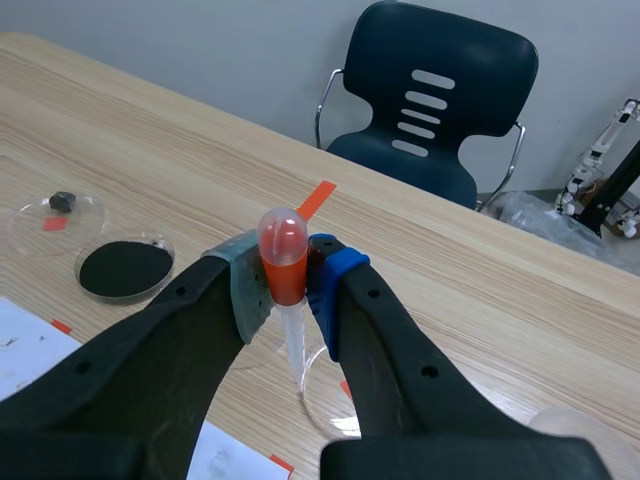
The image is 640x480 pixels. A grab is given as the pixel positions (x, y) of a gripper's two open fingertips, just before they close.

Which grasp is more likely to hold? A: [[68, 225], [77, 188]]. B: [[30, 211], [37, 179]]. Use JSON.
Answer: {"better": "A", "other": "misses"}

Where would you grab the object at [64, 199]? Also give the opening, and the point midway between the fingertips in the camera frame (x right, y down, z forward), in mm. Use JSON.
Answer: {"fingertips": [[42, 210], [87, 203]], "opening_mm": 43, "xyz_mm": [-282, -34, 418]}

